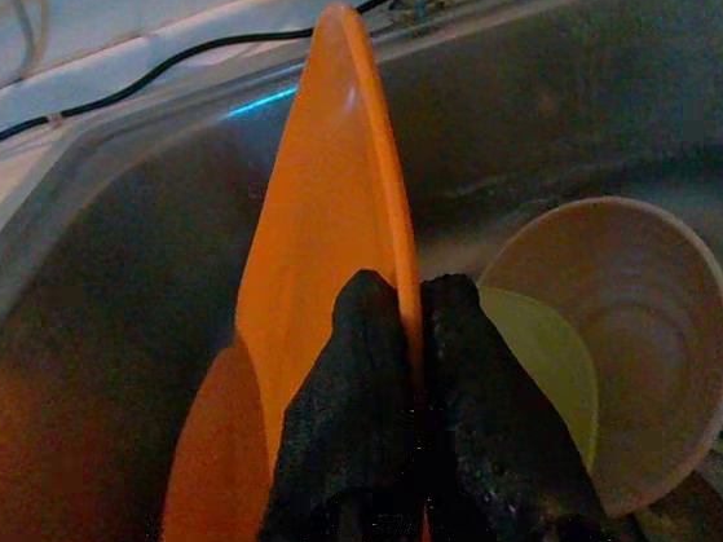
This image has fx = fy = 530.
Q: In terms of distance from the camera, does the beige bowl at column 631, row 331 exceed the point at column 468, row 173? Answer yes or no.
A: No
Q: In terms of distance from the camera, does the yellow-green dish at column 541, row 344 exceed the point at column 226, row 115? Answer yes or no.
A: No
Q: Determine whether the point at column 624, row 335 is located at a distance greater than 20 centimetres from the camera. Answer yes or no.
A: Yes
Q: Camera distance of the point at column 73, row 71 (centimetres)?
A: Around 41.0 centimetres
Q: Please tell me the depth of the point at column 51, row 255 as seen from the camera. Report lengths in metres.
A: Around 0.274 metres
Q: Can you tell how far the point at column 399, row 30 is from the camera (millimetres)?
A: Around 341 millimetres
